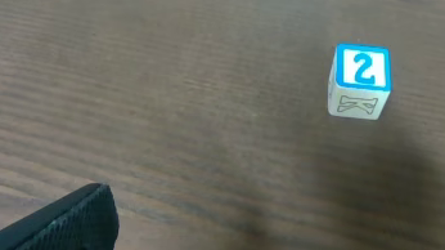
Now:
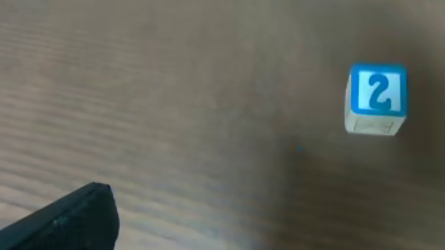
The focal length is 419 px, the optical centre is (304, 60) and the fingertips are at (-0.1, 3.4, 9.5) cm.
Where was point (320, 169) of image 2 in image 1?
[302, 149]
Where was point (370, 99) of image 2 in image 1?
[355, 75]
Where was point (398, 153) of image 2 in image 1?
[379, 135]
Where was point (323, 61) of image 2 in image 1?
[305, 52]
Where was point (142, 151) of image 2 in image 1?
[117, 126]
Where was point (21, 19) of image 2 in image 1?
[0, 0]
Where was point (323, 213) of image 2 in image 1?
[304, 190]
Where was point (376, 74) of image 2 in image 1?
[360, 53]
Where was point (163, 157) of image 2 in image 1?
[140, 133]
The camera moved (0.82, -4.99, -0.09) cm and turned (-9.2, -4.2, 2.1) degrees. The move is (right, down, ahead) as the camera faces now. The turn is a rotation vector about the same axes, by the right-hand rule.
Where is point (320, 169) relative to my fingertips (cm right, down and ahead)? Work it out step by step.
In image 1: (302, 149)
Lens distortion: small
Without the rotation = (302, 149) rotated by (9.2, 4.2, -2.1) degrees = (335, 80)
Shift in y = 80 − 169 = -89 px
Pixels from centre = 80 − 60 = 20 px
Depth = (focal length × move down − pixels from centre × move ahead) / shift = (419 × (-4.99) − 20 × (-0.09)) / (-89) = (-2090.81 − (-1.8)) / (-89) = -2089.01 / (-89) = 23.5 cm
Right of the camera = (x − centre x) × depth / focal length = (320 − 304) × 23.5 / 419 = 0.9 cm
Down from the camera = (y − centre y) × depth / focal length = (169 − 60) × 23.5 / 419 = 6.1 cm
Offset = (right, down, depth) − fingertips = (0.9, 6.1, 23.5) − (-0.1, 3.4, 9.5) = (1.0, 2.7, 14.0) cm
Would the fingertips close on that exact spot? no
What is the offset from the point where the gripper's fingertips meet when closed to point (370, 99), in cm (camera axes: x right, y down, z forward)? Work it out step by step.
In image 1: (355, 75)
Lens distortion: small
Without the rotation = (355, 75) rotated by (9.2, 4.2, -2.1) degrees = (386, 5)
Shift in y = 5 − 99 = -94 px
Pixels from centre = 5 − 60 = -55 px
Depth = (focal length × move down − pixels from centre × move ahead) / shift = (419 × (-4.99) − (-55) × (-0.09)) / (-94) = (-2090.81 − 4.95) / (-94) = -2095.76 / (-94) = 22.3 cm
Right of the camera = (x − centre x) × depth / focal length = (370 − 304) × 22.3 / 419 = 3.5 cm
Down from the camera = (y − centre y) × depth / focal length = (99 − 60) × 22.3 / 419 = 2.1 cm
Offset = (right, down, depth) − fingertips = (3.5, 2.1, 22.3) − (-0.1, 3.4, 9.5) = (3.6, -1.3, 12.8) cm
Would the fingertips close on that exact spot? no
